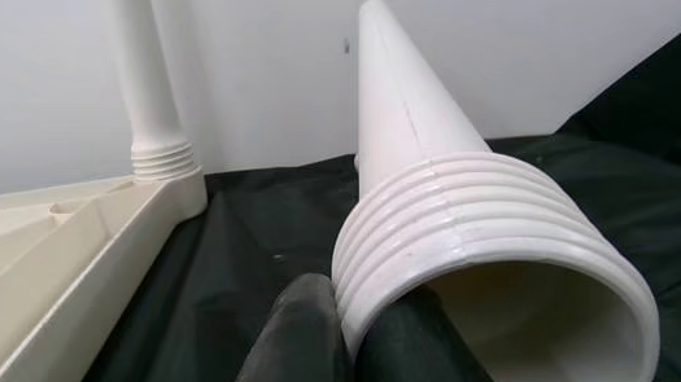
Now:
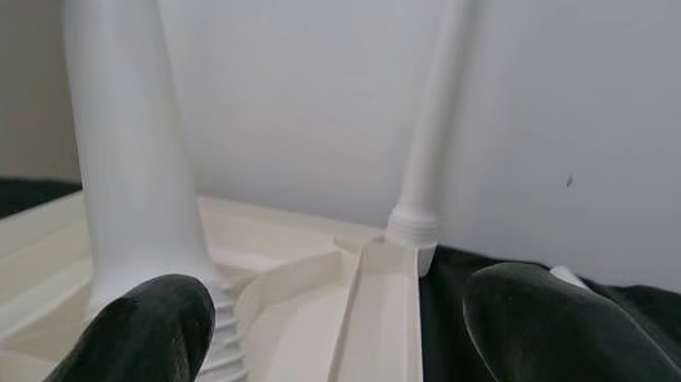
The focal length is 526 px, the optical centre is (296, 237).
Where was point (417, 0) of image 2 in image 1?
out of view
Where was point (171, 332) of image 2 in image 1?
on the gripper
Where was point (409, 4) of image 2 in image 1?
out of view
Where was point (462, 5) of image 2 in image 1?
out of view
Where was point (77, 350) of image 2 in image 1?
on the gripper
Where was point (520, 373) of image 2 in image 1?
on the gripper
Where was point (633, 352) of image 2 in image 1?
on the gripper
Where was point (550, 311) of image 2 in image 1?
on the gripper
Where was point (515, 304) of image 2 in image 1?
on the gripper
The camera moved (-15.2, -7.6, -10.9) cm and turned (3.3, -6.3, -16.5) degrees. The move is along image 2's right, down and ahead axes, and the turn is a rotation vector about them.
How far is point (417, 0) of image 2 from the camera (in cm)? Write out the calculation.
In image 1: out of view, so can't triangulate
Depth ≈ 52.6 cm
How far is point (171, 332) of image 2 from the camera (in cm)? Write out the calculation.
In image 1: it moves with the camera, so can't triangulate
Depth ≈ 8.0 cm
